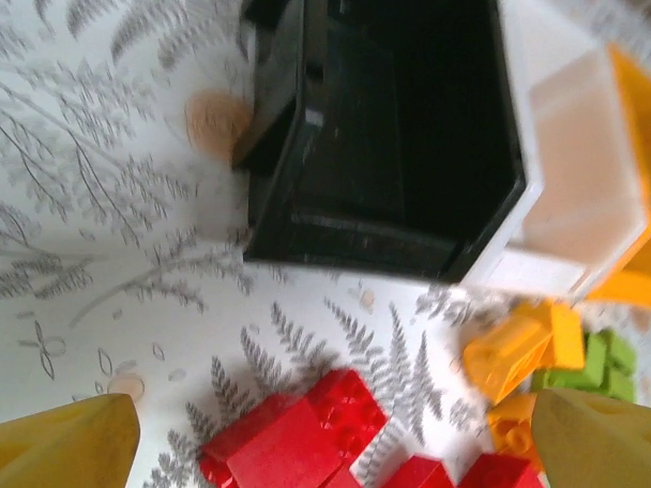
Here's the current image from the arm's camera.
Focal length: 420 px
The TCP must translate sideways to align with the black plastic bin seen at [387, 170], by 34 mm to the right.
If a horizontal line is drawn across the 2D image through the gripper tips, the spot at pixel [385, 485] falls below it.
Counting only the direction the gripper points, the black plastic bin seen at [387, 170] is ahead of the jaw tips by 184 mm.
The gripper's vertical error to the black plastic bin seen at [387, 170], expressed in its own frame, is 8 mm up.
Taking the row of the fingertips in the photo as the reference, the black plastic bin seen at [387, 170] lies above it.
